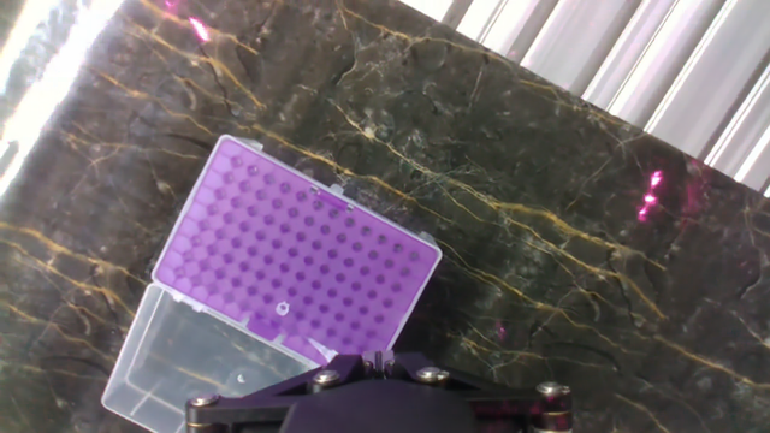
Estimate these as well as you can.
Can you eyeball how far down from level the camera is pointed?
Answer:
~84°
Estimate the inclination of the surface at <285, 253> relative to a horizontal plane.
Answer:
~0°
